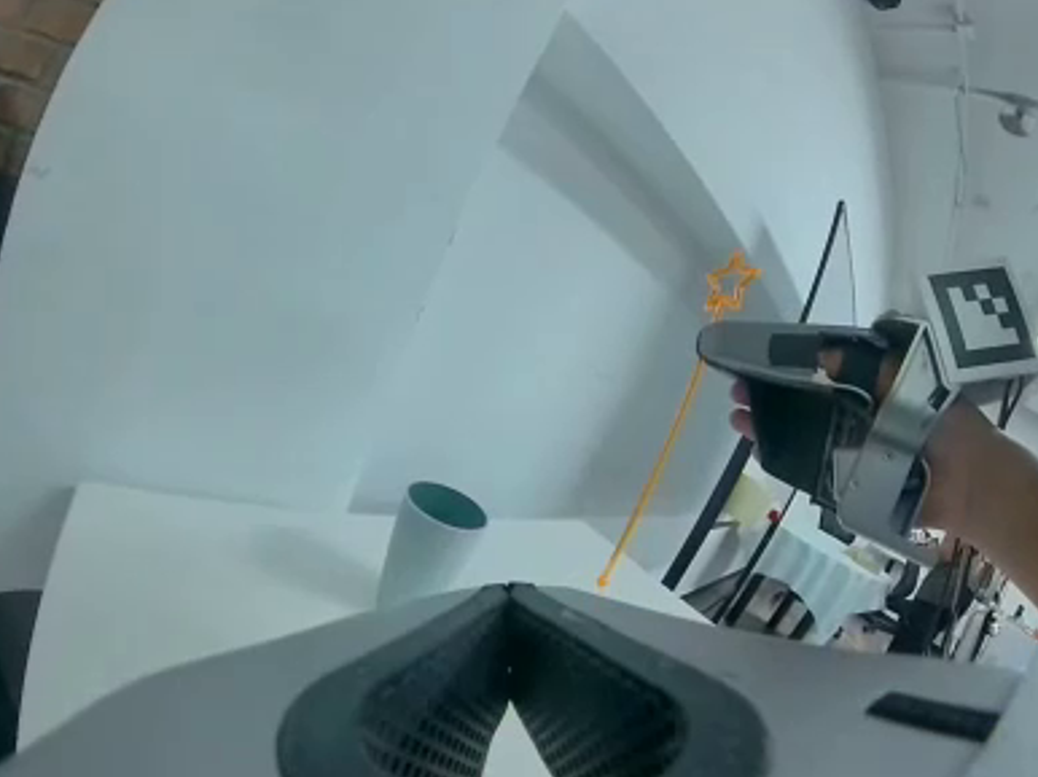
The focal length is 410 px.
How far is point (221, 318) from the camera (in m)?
0.327
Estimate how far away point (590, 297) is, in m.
0.799
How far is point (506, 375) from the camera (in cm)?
75.5
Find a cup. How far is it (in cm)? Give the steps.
Pixel: (431, 539)
Edge pixels: (391, 540), (463, 564)
Size in the image = √((463 − 391)² + (564 − 540)²) = 76 px
Real size ≈ 6.2 cm
Distance from the camera = focal length × real size / size in the image = 410 × 6.2 / 76 = 33.4 cm
